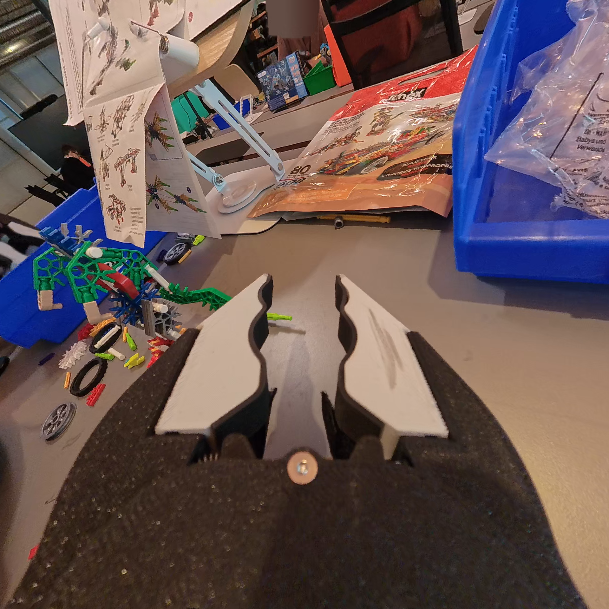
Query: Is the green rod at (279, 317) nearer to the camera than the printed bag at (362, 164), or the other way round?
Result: The green rod
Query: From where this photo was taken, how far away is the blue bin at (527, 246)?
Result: 122 mm
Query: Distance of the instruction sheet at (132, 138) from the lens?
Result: 228 mm
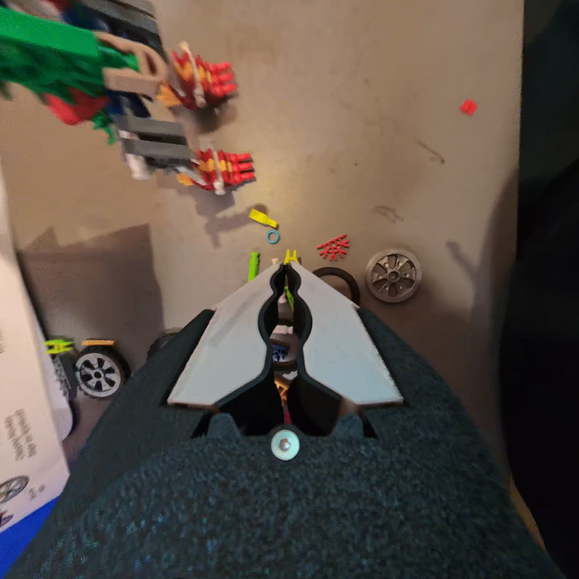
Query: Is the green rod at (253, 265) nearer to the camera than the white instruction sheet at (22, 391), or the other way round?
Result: The white instruction sheet
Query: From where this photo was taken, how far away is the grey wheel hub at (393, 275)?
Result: 176 mm
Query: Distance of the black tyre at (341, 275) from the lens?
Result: 174 mm
